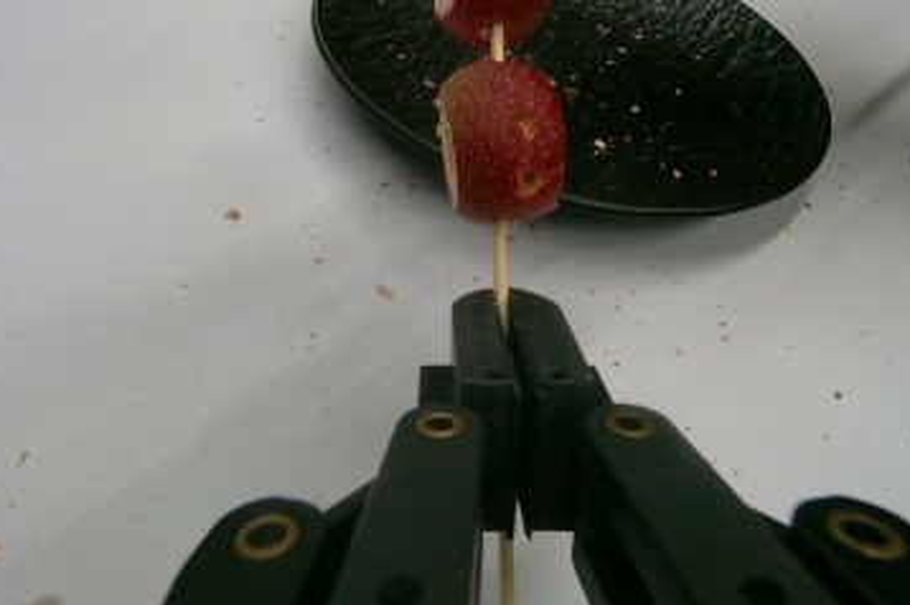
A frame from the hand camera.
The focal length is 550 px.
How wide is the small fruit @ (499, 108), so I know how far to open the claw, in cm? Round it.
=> Probably around 2 centimetres.
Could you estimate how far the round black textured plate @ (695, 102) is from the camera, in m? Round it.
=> 0.23 metres from the camera.
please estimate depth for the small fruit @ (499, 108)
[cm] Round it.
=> Around 9 centimetres.
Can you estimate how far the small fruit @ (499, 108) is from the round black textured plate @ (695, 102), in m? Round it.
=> Estimated: 0.17 metres.
